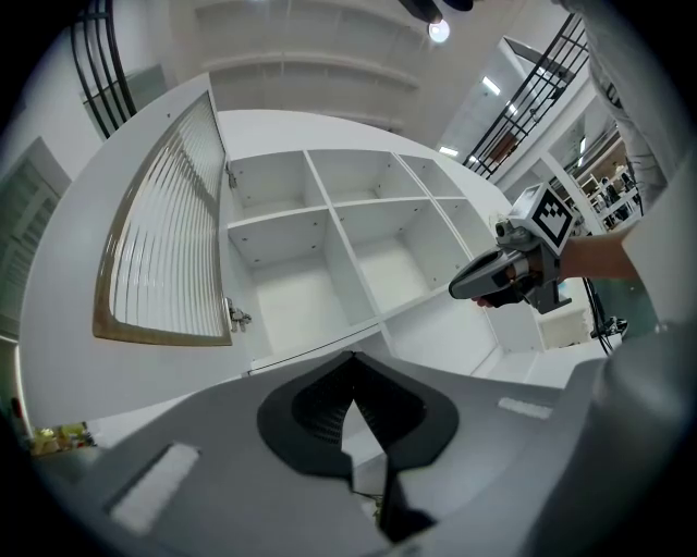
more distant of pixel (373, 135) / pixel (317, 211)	pixel (373, 135)
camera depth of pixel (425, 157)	0.723 m
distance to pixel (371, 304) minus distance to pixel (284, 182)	-0.261 m
